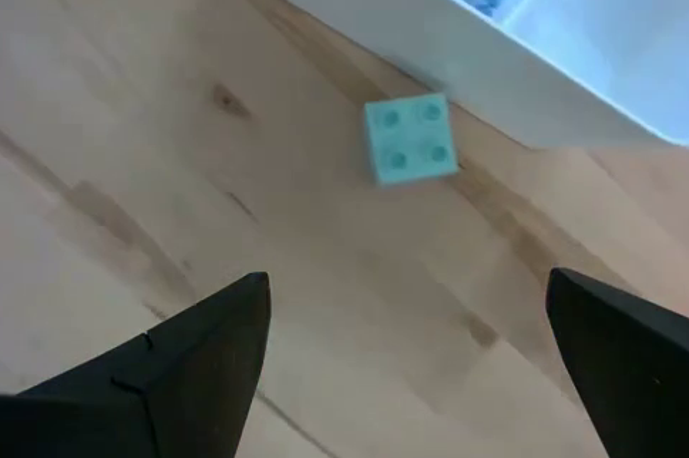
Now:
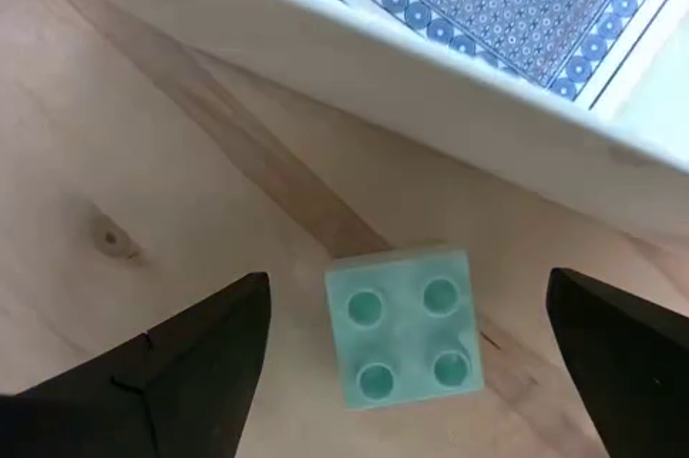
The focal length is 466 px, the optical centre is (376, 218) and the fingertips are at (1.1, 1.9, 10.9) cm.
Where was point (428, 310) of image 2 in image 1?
[425, 120]
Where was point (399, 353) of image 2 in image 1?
[409, 147]
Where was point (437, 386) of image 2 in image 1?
[431, 161]
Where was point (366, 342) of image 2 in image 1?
[390, 141]
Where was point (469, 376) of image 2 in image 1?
[448, 157]
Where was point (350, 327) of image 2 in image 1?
[382, 130]
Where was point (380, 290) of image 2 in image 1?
[398, 112]
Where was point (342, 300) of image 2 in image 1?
[376, 118]
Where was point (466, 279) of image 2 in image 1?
[445, 106]
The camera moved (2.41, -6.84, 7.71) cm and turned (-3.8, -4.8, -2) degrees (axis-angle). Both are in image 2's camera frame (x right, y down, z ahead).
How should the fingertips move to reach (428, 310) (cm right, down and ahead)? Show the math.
In image 1: (425, 120)
Lens distortion: small
With the camera's turn undone = (425, 120) rotated by (3.8, 4.8, 2) degrees = (470, 88)
Disparity in y = 88 - 310 = -222 px
Pixels from centre = 88 - 218 = -130 px
Depth = (focal length · move down - pixels from centre · move ahead) / disparity = (466 · (-6.84) - (-130) · 7.71) / (-222) = (-3187.44 - (-1002.3)) / (-222) = -2185.14 / (-222) = 9.8 cm
Right of the camera = (x - centre x) · depth / focal length = (428 - 376) · 9.8 / 466 = 1.1 cm
Down from the camera = (y - centre y) · depth / focal length = (310 - 218) · 9.8 / 466 = 1.9 cm
From the fingertips = (right, down, depth) - fingertips = (1.1, 1.9, 9.8) - (1.1, 1.9, 10.9) = (0.0, 0.0, -1.1) cm
Between the fingers? yes
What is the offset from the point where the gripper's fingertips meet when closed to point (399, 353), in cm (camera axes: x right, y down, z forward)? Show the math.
In image 1: (409, 147)
Lens distortion: small
With the camera's turn undone = (409, 147) rotated by (3.8, 4.8, 2) degrees = (452, 116)
Disparity in y = 116 - 353 = -237 px
Pixels from centre = 116 - 218 = -102 px
Depth = (focal length · move down - pixels from centre · move ahead) / disparity = (466 · (-6.84) - (-102) · 7.71) / (-237) = (-3187.44 - (-786.42)) / (-237) = -2401.02 / (-237) = 10.1 cm
Right of the camera = (x - centre x) · depth / focal length = (399 - 376) · 10.1 / 466 = 0.5 cm
Down from the camera = (y - centre y) · depth / focal length = (353 - 218) · 10.1 / 466 = 2.9 cm
From the fingertips = (right, down, depth) - fingertips = (0.5, 2.9, 10.1) - (1.1, 1.9, 10.9) = (-0.6, 1.0, -0.8) cm
Between the fingers? yes
